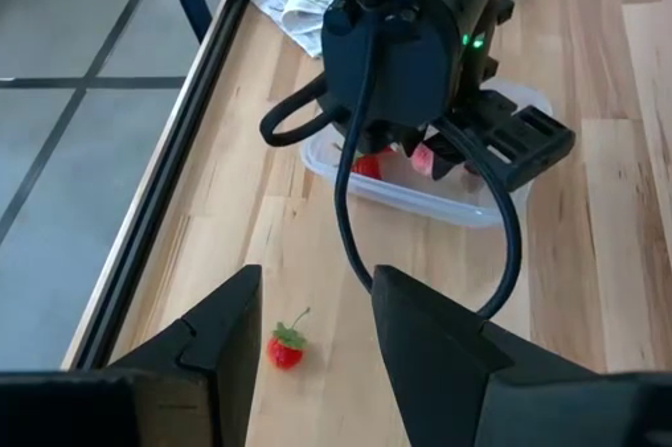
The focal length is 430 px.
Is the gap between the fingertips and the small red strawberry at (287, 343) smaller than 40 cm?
yep
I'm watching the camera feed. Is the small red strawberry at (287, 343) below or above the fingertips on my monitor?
below
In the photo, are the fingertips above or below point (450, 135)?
below
